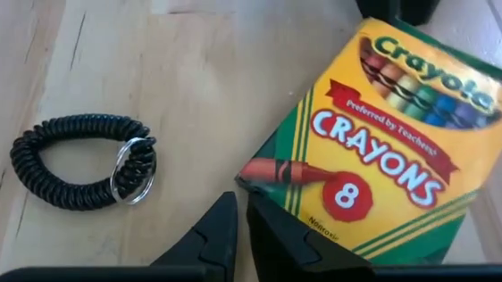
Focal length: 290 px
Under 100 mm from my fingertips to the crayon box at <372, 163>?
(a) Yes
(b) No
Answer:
a
